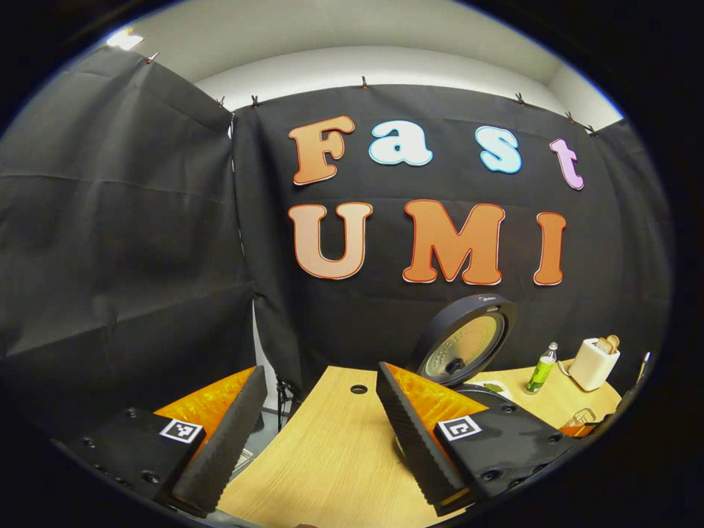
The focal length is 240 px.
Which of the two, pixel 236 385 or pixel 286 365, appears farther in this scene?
pixel 286 365

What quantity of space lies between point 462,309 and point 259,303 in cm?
87.8

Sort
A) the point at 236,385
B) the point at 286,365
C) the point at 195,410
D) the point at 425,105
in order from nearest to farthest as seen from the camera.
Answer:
1. the point at 195,410
2. the point at 236,385
3. the point at 425,105
4. the point at 286,365

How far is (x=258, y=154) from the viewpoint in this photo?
91.0 centimetres

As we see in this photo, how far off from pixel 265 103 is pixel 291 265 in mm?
920

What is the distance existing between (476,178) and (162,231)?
1.043 metres

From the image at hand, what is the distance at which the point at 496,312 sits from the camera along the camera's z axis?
0.361 meters

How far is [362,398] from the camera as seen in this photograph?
636 millimetres

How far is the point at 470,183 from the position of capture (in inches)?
28.53

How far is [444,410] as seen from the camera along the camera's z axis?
88 mm

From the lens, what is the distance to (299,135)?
84.0 cm

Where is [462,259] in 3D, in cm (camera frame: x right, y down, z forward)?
(38.0, -1.6, 75.1)

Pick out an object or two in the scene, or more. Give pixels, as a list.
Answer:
- table (323,456)
- bottle (542,367)

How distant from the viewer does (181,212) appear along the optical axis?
1.991 ft

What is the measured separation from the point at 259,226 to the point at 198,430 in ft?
3.214

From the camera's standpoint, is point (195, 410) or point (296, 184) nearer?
point (195, 410)

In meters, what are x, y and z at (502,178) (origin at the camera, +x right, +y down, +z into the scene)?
(0.569, -0.350, 0.693)

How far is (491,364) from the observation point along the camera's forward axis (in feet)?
2.459
